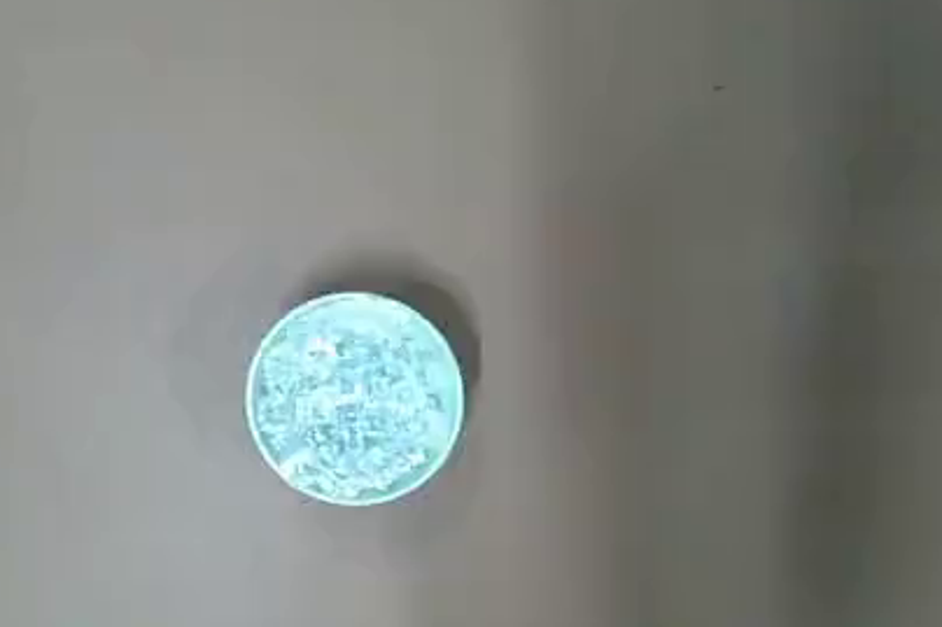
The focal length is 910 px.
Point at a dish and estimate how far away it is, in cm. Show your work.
Pixel: (357, 397)
Edge pixels: (245, 398), (465, 398)
Span in pixels = 465 - 245 = 220 px
True span ~ 13.8 cm
Depth = focal length * true span / span in pixels = 910 * 13.8 / 220 = 57.1 cm
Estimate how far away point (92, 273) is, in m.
0.610
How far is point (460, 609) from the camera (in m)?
0.638
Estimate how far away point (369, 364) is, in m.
0.578
